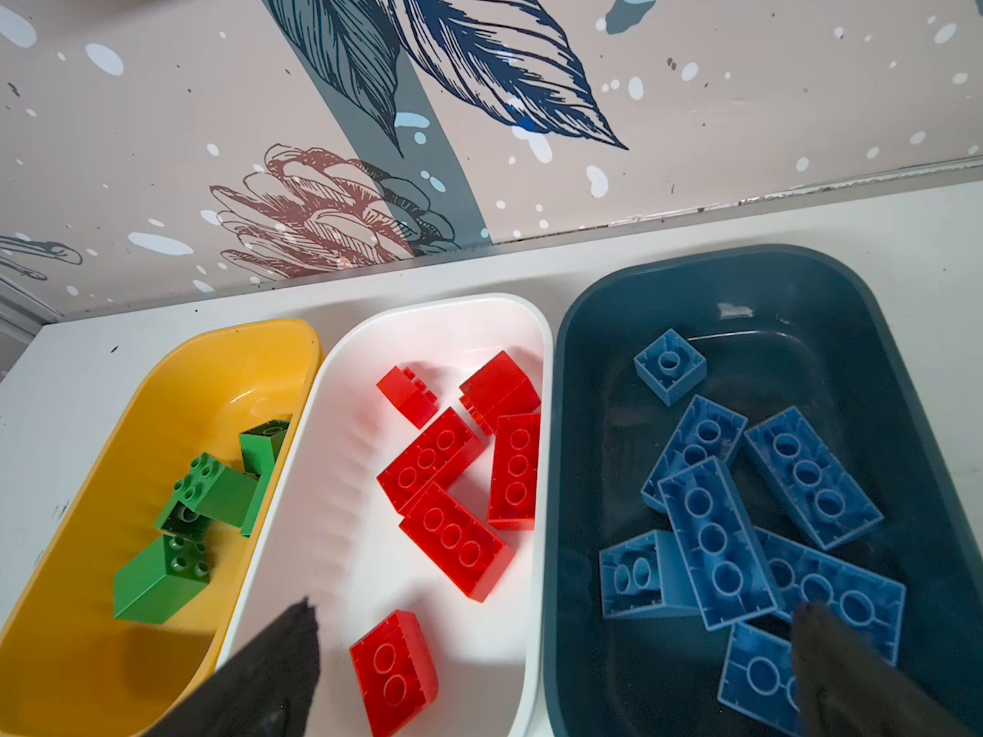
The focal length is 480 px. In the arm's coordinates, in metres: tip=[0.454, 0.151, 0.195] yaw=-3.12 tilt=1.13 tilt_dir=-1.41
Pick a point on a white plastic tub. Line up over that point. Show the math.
White plastic tub: pixel (338, 557)
Where the gripper would land: (655, 686)
Error right in the picture ≈ -0.190 m
Error up in the picture ≈ 0.069 m
Picture right, in the arm's axes = (cos(yaw), sin(yaw)) = (cos(-3.12), sin(-3.12)) = (-1.000, -0.022)
Picture up, in the arm's axes = (-sin(yaw), cos(yaw)) = (0.022, -1.000)
Move = error right × picture right + error up × picture up = -0.190 × (-1.000, -0.022) + 0.069 × (0.022, -1.000) = (0.192, -0.065) m
Goal = tip + move = (0.454, 0.151) + (0.192, -0.065) = (0.646, 0.086) m
Length of the move = √(0.192² + (-0.065)²) = 0.203 m
Lined up to begin with (within 0.02 m)? 0.203 ≥ 0.02, so no
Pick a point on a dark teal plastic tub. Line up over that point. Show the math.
Dark teal plastic tub: pixel (781, 318)
Where the gripper would land: (655, 686)
Error right in the picture ≈ 0.104 m
Error up in the picture ≈ 0.175 m
Picture right, in the arm's axes = (cos(yaw), sin(yaw)) = (cos(-3.12), sin(-3.12)) = (-1.000, -0.022)
Picture up, in the arm's axes = (-sin(yaw), cos(yaw)) = (0.022, -1.000)
Move = error right × picture right + error up × picture up = 0.104 × (-1.000, -0.022) + 0.175 × (0.022, -1.000) = (-0.100, -0.177) m
Goal = tip + move = (0.454, 0.151) + (-0.100, -0.177) = (0.354, -0.026) m
Length of the move = √((-0.100)² + (-0.177)²) = 0.203 m
Lined up to begin with (within 0.02 m)? 0.203 ≥ 0.02, so no
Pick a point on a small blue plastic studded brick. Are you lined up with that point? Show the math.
Small blue plastic studded brick: pixel (673, 368)
Where the gripper would land: (655, 686)
Error right in the picture ≈ 0.034 m
Error up in the picture ≈ 0.158 m
Picture right, in the arm's axes = (cos(yaw), sin(yaw)) = (cos(-3.12), sin(-3.12)) = (-1.000, -0.022)
Picture up, in the arm's axes = (-sin(yaw), cos(yaw)) = (0.022, -1.000)
Move = error right × picture right + error up × picture up = 0.034 × (-1.000, -0.022) + 0.158 × (0.022, -1.000) = (-0.031, -0.159) m
Goal = tip + move = (0.454, 0.151) + (-0.031, -0.159) = (0.423, -0.008) m
Length of the move = √((-0.031)² + (-0.159)²) = 0.162 m
Lined up (within 0.02 m)? 0.162 ≥ 0.02, so no
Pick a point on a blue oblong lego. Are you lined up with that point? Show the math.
Blue oblong lego: pixel (819, 492)
Where the gripper would land: (655, 686)
Error right in the picture ≈ 0.093 m
Error up in the picture ≈ 0.071 m
Picture right, in the arm's axes = (cos(yaw), sin(yaw)) = (cos(-3.12), sin(-3.12)) = (-1.000, -0.022)
Picture up, in the arm's axes = (-sin(yaw), cos(yaw)) = (0.022, -1.000)
Move = error right × picture right + error up × picture up = 0.093 × (-1.000, -0.022) + 0.071 × (0.022, -1.000) = (-0.091, -0.073) m
Goal = tip + move = (0.454, 0.151) + (-0.091, -0.073) = (0.363, 0.078) m
Length of the move = √((-0.091)² + (-0.073)²) = 0.117 m
Lined up (within 0.02 m)? 0.117 ≥ 0.02, so no
